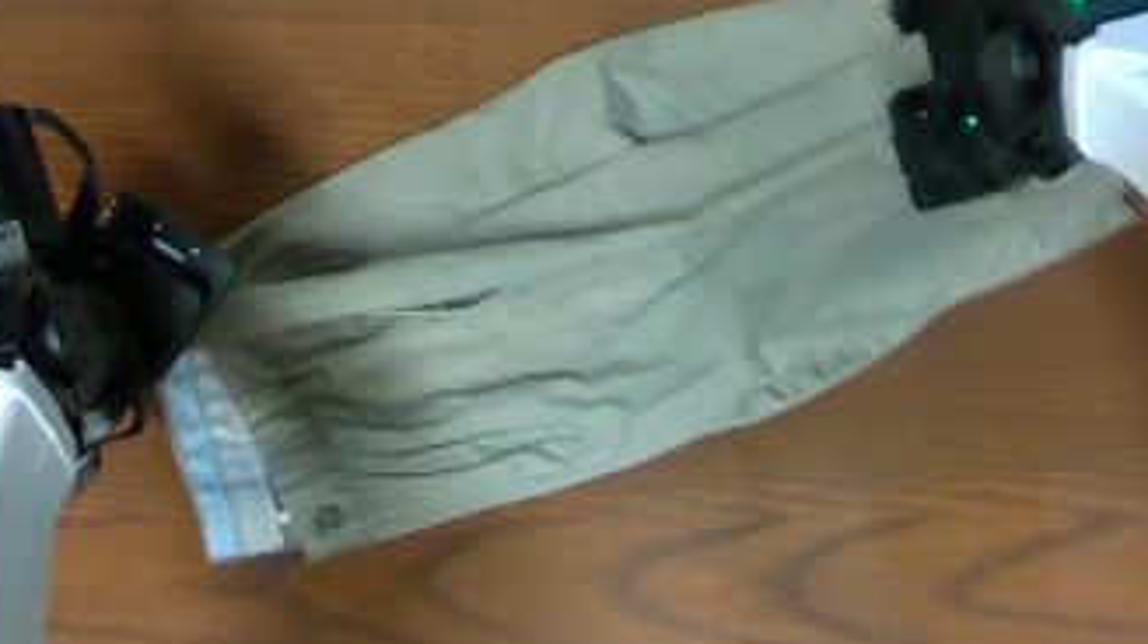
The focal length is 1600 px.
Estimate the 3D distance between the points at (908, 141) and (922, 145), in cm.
0.8
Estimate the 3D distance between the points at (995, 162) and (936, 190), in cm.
3.7
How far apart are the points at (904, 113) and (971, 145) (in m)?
0.044
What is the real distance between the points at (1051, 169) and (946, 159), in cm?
6.2
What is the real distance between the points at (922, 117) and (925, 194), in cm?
4.4
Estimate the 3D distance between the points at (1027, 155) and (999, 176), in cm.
4.3
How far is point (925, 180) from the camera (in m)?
0.879
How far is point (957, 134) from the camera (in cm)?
87.1
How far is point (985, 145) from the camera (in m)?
0.851
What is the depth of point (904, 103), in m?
0.883
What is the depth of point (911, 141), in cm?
88.1
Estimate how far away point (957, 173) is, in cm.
88.4
